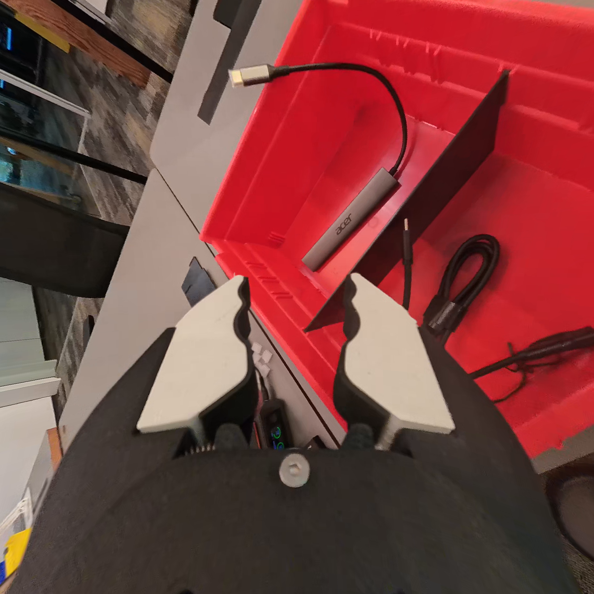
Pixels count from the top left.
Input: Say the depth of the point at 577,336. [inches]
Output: About 5.9 inches
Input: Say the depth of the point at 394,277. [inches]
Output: About 9.3 inches
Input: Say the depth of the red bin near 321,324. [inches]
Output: About 8.6 inches
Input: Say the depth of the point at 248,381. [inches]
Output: About 2.8 inches
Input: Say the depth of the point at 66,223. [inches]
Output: About 29.2 inches
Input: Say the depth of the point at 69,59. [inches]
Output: About 134.6 inches
